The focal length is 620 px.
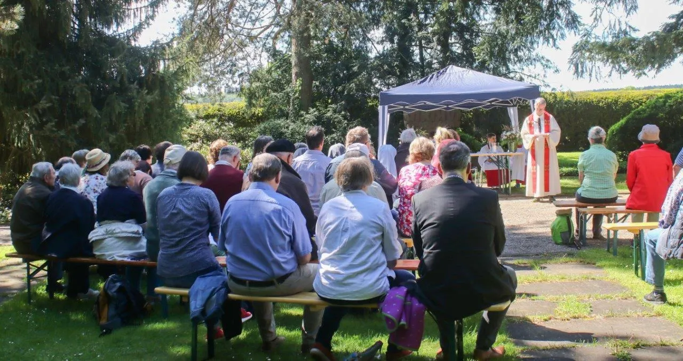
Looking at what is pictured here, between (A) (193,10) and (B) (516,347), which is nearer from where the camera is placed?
(B) (516,347)

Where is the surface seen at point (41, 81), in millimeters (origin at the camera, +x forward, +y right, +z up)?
(12078, -5868, 1944)

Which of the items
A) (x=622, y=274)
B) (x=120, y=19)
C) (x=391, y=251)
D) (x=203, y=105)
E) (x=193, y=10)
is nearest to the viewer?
(x=391, y=251)

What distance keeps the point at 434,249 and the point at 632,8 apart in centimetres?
1485

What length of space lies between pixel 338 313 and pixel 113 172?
2705mm

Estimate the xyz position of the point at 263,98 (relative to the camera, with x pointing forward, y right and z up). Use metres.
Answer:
(20.61, -2.61, 2.73)

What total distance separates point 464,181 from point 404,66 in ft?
55.7

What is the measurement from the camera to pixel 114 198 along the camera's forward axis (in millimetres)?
5430

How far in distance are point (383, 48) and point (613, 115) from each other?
35.0 ft

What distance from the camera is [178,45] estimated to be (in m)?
15.9

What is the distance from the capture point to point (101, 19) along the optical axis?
13.5 meters

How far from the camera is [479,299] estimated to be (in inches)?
140

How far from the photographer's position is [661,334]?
4348 millimetres

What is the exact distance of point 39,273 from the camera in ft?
24.1

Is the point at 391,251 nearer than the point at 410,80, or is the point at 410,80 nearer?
the point at 391,251

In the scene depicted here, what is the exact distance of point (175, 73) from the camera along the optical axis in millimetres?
14125

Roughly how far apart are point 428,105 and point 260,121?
9465mm

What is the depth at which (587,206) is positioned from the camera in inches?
310

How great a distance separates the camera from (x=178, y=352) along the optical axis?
4.34 metres

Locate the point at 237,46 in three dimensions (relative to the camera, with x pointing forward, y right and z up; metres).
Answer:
(18.95, -3.19, 4.13)

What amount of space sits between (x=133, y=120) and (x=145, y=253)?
8610mm

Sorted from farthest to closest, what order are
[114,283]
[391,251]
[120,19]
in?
1. [120,19]
2. [114,283]
3. [391,251]

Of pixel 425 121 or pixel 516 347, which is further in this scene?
pixel 425 121
